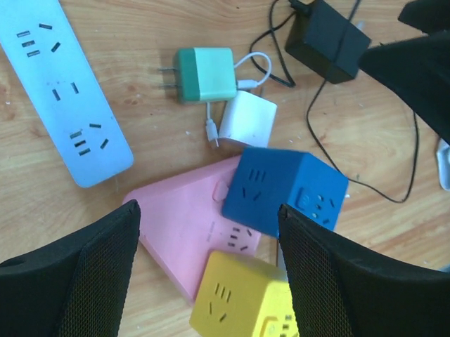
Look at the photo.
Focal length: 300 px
Operator: With the camera's leftward direction counted as positive, is the sideways correction the gripper needs to line up with the plug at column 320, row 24 negative or positive?
Robot: negative
Operator: If a vertical line swept across the image from right to left, which would it hit last: the white adapter block at column 32, row 29 or the pink adapter?
Robot: the white adapter block
Operator: Sweeping your eyes right to left across the picture, which one do you see second, the plug or the pink adapter?
Robot: the pink adapter
Operator: After applying np.flipud to the image, which would appear lower, the white adapter block at column 32, row 29 or the pink adapter?
Robot: the white adapter block
Operator: From the camera's view, which way, right or left, would the gripper need to slide to meet the white adapter block at column 32, row 29?
Robot: left
